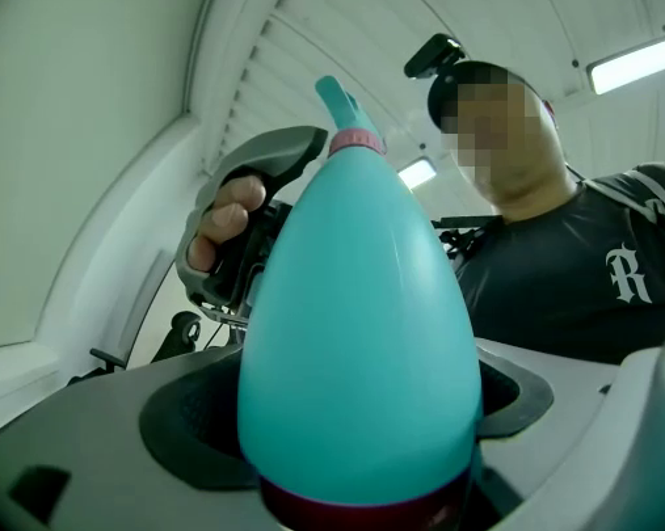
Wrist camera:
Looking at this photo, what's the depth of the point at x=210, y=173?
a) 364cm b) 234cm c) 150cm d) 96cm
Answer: b
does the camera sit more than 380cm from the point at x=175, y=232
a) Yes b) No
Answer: b
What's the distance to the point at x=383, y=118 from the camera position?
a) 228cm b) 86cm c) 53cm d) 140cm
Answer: d
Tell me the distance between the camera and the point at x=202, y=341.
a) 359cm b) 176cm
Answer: b
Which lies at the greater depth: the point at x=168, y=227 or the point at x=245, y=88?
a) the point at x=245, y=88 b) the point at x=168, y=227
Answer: b
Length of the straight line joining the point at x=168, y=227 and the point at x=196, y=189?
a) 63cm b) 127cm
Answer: a
